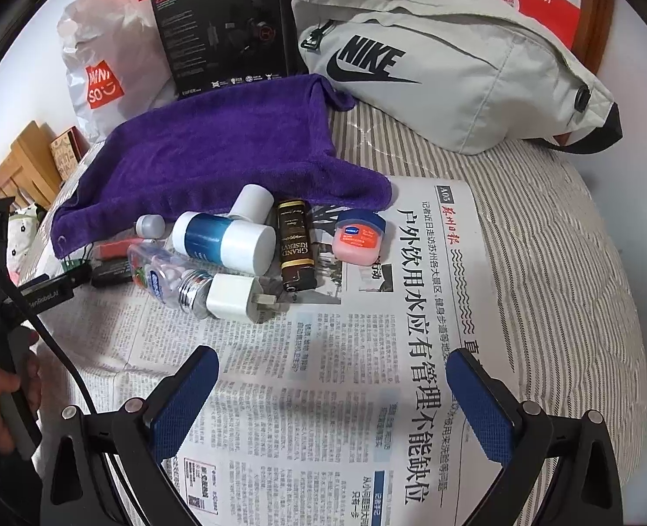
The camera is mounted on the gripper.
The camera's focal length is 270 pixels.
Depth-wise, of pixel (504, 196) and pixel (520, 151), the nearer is pixel (504, 196).
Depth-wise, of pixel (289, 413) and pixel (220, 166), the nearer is pixel (289, 413).
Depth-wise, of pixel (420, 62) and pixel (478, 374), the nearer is pixel (478, 374).
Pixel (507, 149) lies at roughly 271 millimetres from the camera.
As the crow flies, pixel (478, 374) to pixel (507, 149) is 330 millimetres.
